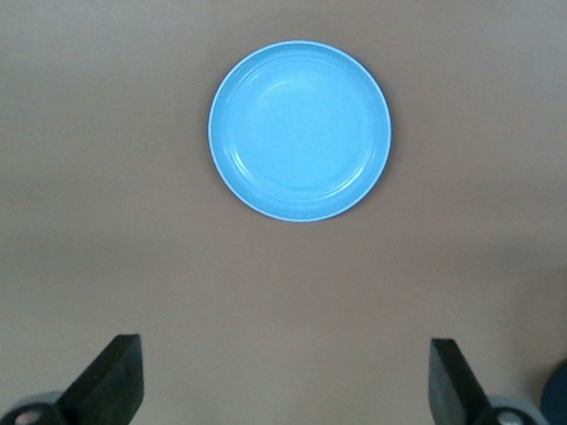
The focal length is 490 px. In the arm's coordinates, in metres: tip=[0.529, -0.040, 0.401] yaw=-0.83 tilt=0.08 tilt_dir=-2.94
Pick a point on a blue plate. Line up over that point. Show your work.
Blue plate: at (301, 131)
Where the gripper would land: (324, 158)
Offset right in the image ~ -0.026 m
Offset up in the image ~ 0.031 m
Image right, in the arm's axes = (cos(yaw), sin(yaw)) = (cos(-0.83), sin(-0.83)) = (0.675, -0.738)
Image up, in the arm's axes = (-sin(yaw), cos(yaw)) = (0.738, 0.675)
Move = offset right * image right + offset up * image up = -0.026 * (0.675, -0.738) + 0.031 * (0.738, 0.675) = (0.005, 0.040) m
New position = tip + move = (0.529, -0.040) + (0.005, 0.040) = (0.534, 0.000) m
Distance to move = sqrt(0.005**2 + 0.040**2) = 0.040 m
Lined up before the move (within 0.02 m)? 0.040 >= 0.02, so no
